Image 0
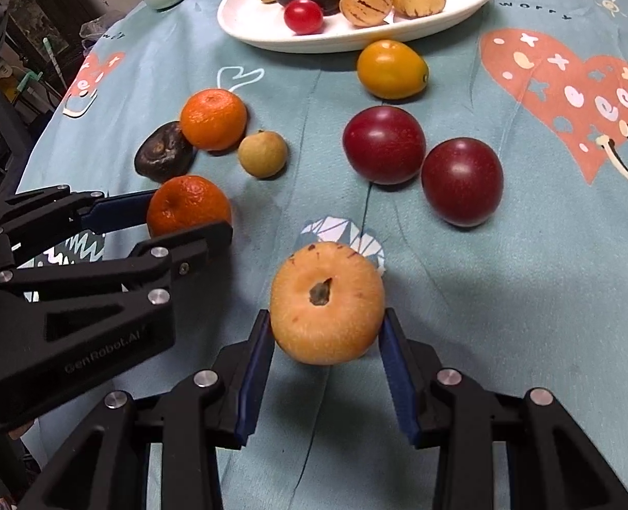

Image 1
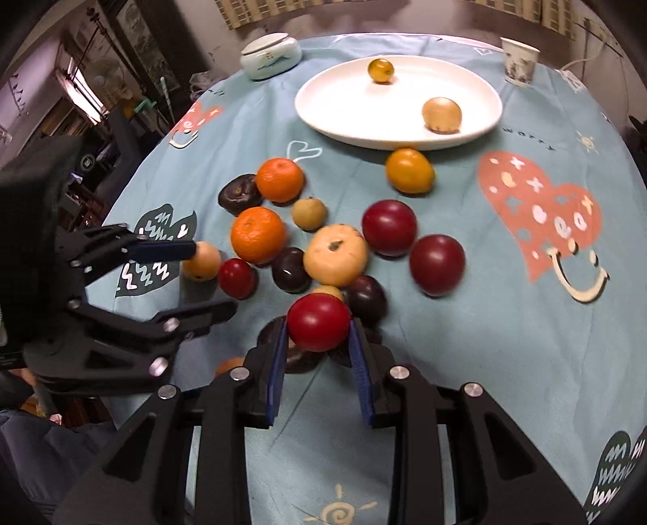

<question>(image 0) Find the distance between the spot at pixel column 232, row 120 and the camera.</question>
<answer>around 18.2 cm</answer>
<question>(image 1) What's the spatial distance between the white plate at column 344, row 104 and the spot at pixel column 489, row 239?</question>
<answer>around 24.4 cm</answer>
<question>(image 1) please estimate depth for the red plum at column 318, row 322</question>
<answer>around 11.2 cm</answer>
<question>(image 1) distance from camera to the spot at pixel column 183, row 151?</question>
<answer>around 35.2 cm</answer>
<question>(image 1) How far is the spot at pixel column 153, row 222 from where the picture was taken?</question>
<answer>around 28.9 cm</answer>
